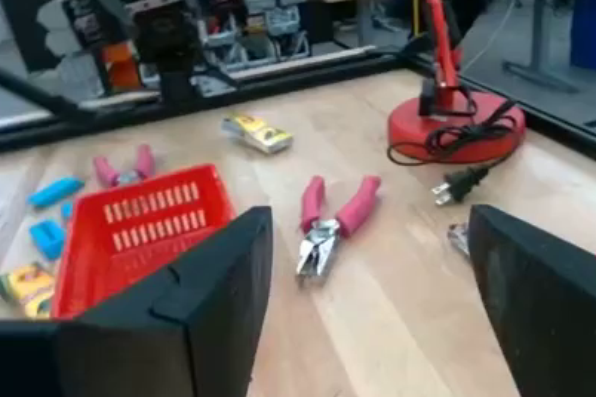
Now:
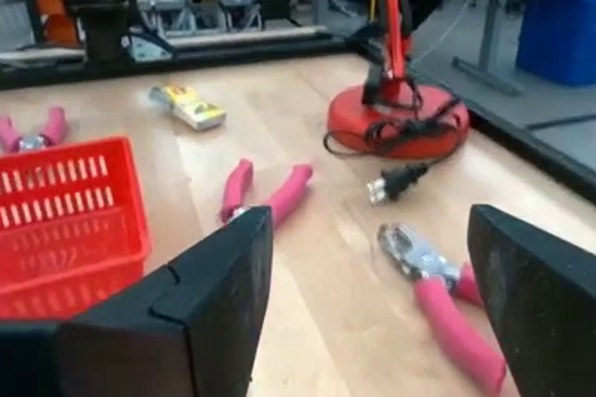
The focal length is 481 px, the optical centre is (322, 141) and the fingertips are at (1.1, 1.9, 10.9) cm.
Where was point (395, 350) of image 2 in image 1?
[472, 333]
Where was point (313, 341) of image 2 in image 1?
[398, 329]
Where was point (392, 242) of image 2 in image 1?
[462, 239]
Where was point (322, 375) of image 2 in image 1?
[409, 357]
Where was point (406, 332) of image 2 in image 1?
[481, 317]
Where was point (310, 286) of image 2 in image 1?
[389, 283]
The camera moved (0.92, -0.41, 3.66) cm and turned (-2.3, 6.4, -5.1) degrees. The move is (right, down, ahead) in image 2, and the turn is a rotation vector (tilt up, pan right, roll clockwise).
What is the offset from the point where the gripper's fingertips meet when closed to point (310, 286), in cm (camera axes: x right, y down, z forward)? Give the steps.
Match in image 1: (389, 283)
Lens distortion: small
Corrected for the turn = (389, 283) rotated by (2.3, -6.4, 5.1) degrees = (323, 264)
Parallax in y = 264 - 286 = -22 px
Pixels from centre = 264 - 141 = 123 px
Depth = (focal length × move down - pixels from centre × move ahead) / parallax = (481 × (-0.41) - 123 × 3.66) / (-22) = (-197.21 - 450.18) / (-22) = -647.39 / (-22) = 29.4 cm
Right of the camera = (x - centre x) × depth / focal length = (310 - 322) × 29.4 / 481 = -0.7 cm
Down from the camera = (y - centre y) × depth / focal length = (286 - 141) × 29.4 / 481 = 8.9 cm
From the fingertips = (right, down, depth) - fingertips = (-0.7, 8.9, 29.4) - (1.1, 1.9, 10.9) = (-1.8, 7.0, 18.5) cm
Would the fingertips close on that exact spot? no
